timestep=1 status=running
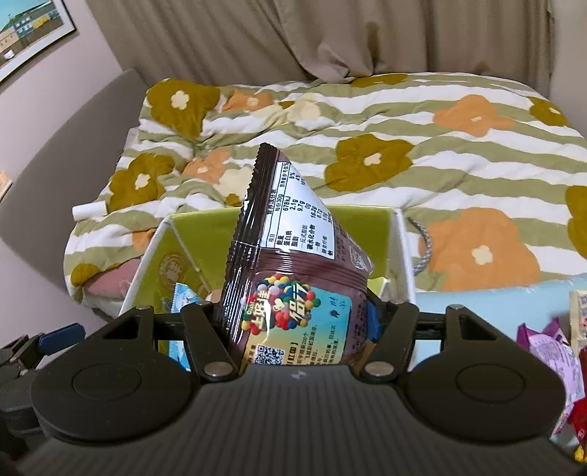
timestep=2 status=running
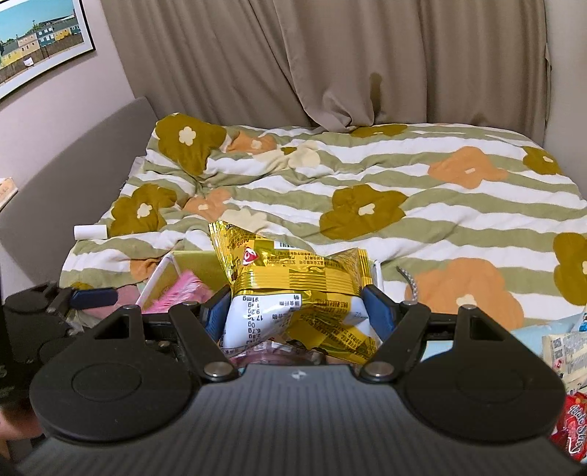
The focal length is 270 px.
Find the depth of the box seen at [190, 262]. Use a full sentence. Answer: The box seen at [190, 262] is at a depth of 12.1 in.
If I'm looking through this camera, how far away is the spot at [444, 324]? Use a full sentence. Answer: Relative to the camera, the spot at [444, 324] sits at a depth of 3.2 in.
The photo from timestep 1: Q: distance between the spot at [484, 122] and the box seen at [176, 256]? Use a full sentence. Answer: The actual distance between the spot at [484, 122] and the box seen at [176, 256] is close to 34.1 in.
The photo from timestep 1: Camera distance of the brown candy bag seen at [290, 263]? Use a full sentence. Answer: Relative to the camera, the brown candy bag seen at [290, 263] sits at a depth of 3.9 in.
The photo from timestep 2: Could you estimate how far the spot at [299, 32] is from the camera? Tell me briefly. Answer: The spot at [299, 32] sits 34.9 in from the camera.
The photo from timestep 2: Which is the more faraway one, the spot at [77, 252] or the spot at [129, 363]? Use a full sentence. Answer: Checking the spot at [77, 252] against the spot at [129, 363], the farther from the camera turns out to be the spot at [77, 252].
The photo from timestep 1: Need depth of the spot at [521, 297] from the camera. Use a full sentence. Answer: The spot at [521, 297] appears at a camera distance of 9.3 in.
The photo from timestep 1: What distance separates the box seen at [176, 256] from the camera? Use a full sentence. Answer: From where the picture was taken, the box seen at [176, 256] is about 11.4 in away.
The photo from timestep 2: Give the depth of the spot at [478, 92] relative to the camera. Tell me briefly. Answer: The spot at [478, 92] sits 36.4 in from the camera.
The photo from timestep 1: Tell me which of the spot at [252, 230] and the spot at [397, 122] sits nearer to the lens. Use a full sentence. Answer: In the depth comparison of the spot at [252, 230] and the spot at [397, 122], the closer one is the spot at [252, 230].
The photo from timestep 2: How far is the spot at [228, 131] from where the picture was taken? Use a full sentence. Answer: Along the camera's viewing axis, the spot at [228, 131] is 41.6 in out.
